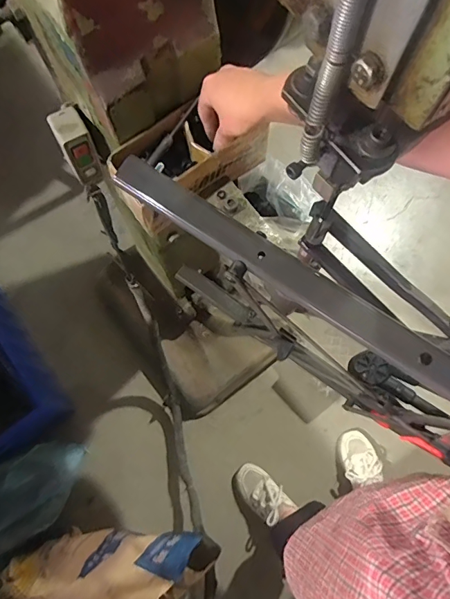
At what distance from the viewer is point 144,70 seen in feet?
1.449

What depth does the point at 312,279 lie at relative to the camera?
33.3 cm

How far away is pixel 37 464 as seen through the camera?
1.171 meters

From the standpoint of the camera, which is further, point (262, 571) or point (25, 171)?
point (25, 171)

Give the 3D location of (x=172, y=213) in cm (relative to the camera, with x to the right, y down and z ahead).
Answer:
(-4.3, -7.0, 35.1)

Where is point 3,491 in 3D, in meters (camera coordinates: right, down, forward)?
(-0.569, 0.494, 1.116)

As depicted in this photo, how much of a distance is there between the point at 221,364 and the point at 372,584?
0.817 metres

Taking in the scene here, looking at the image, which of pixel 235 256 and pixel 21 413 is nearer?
pixel 235 256

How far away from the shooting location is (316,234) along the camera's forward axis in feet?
1.286

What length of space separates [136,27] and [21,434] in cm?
107.0

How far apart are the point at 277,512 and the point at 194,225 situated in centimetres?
97.0

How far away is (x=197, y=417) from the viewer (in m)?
1.241

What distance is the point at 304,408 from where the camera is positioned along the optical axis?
1.280 m

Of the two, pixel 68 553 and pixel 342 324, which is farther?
pixel 68 553

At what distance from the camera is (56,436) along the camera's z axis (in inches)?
47.18

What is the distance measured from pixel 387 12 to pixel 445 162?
0.668 feet

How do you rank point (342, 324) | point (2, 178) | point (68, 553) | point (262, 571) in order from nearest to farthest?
point (342, 324), point (68, 553), point (262, 571), point (2, 178)

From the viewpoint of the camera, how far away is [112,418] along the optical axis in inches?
49.50

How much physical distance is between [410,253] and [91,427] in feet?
3.636

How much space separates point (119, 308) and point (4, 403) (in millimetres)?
386

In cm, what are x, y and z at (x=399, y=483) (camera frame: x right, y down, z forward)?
(25.6, 27.2, 63.9)

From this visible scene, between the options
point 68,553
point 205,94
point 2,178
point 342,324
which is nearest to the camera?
point 342,324

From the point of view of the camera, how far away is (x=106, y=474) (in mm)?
1236
